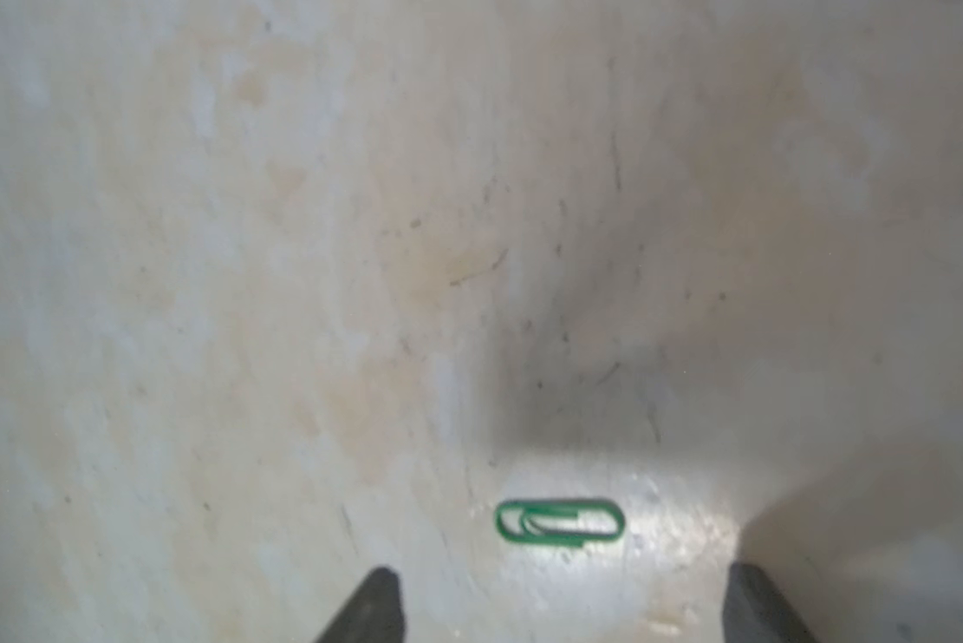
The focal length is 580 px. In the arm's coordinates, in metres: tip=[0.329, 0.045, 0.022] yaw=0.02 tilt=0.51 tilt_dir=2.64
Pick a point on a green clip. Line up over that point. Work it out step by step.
Green clip: pixel (560, 521)
Going straight down, the gripper lands at: (596, 541)
Offset right in the image ≈ -0.007 m
Offset up in the image ≈ 0.001 m
Image right, in the arm's axes = (cos(yaw), sin(yaw)) = (cos(0.02), sin(0.02)) = (1.000, 0.020)
Image up, in the arm's axes = (-sin(yaw), cos(yaw)) = (-0.020, 1.000)
Move = offset right × image right + offset up × image up = -0.007 × (1.000, 0.020) + 0.001 × (-0.020, 1.000) = (-0.007, 0.001) m
Target = tip + move = (0.329, 0.045) + (-0.007, 0.001) = (0.322, 0.046) m
Length of the move = √((-0.007)² + 0.001²) = 0.007 m
Lined up before the move (within 0.02 m)? 0.007 < 0.02, so yes
